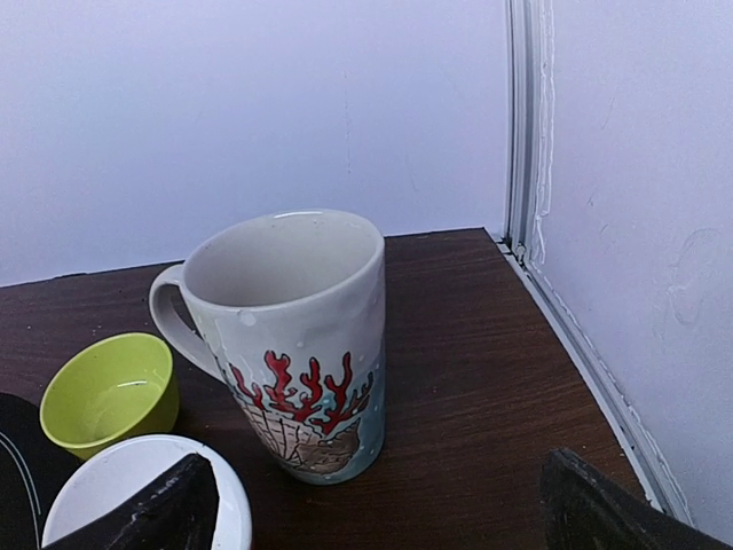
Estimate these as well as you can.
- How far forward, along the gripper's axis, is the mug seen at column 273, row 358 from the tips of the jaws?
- approx. 53mm
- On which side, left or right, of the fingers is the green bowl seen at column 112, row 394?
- left
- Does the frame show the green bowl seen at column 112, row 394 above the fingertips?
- yes
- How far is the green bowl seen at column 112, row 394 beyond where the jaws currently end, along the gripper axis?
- approx. 131mm
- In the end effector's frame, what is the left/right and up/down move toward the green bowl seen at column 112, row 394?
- left by 209mm and down by 104mm
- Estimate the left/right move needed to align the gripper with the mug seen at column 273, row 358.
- left by 38mm
